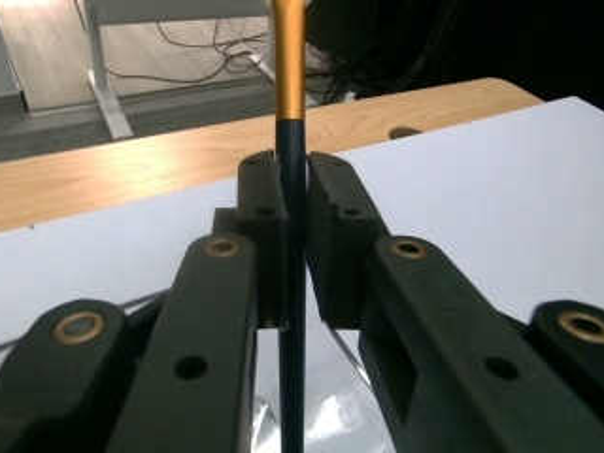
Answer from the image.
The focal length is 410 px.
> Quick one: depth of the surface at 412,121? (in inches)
17.8 in
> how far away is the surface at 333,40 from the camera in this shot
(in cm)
184.5 cm
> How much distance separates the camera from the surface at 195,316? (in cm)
6.1 cm
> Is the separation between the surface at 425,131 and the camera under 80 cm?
Yes
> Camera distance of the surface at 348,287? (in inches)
3.5 in
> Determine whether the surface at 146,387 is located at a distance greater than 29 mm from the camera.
Yes
